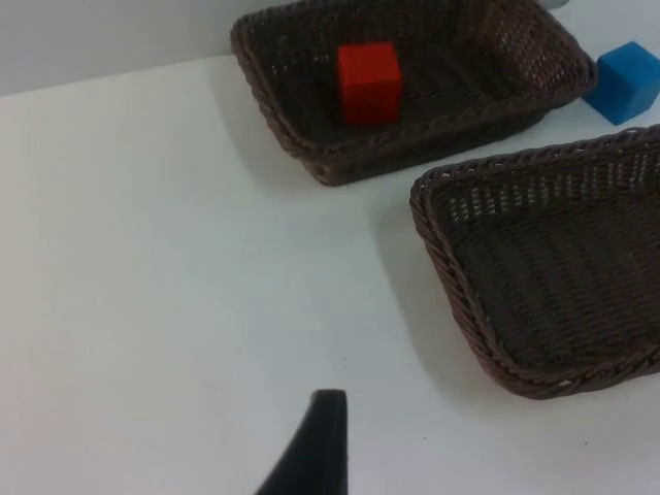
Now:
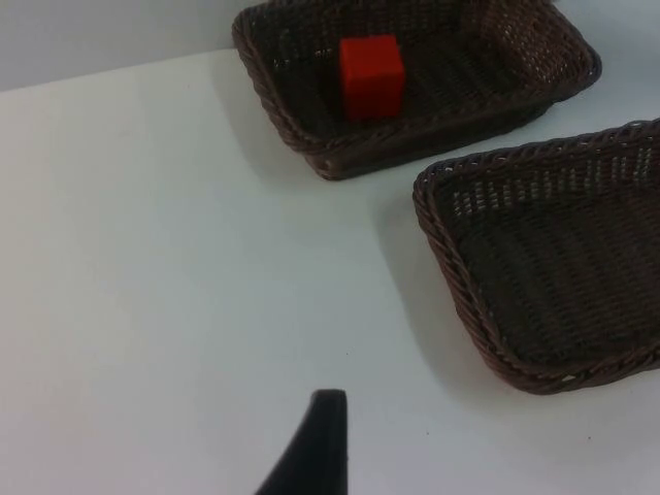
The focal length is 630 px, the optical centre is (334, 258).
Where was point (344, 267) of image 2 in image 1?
[342, 272]
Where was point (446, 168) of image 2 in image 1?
[442, 174]
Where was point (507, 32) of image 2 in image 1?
[504, 39]
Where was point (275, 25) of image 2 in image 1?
[273, 31]
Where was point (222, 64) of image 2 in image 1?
[220, 70]
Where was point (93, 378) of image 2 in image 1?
[90, 383]
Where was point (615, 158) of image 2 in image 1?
[611, 164]
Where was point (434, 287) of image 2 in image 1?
[431, 292]
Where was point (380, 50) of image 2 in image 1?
[377, 56]
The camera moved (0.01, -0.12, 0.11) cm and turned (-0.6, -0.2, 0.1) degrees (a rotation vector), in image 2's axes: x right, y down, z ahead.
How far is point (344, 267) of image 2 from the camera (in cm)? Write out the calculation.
Match in image 1: (342, 272)
Lens distortion: small
Corrected for the turn = (342, 272) rotated by (0.6, 0.2, -0.1) degrees = (344, 265)
Shift in y = 265 − 267 = -2 px, too small to triangulate
Estimated depth ≈ 50.5 cm
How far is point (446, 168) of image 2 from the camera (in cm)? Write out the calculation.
Match in image 1: (442, 174)
Lens distortion: small
Corrected for the turn = (442, 174) rotated by (0.6, 0.2, -0.1) degrees = (444, 167)
Shift in x = 444 − 446 = -2 px, too small to triangulate
Estimated depth ≈ 48.5 cm
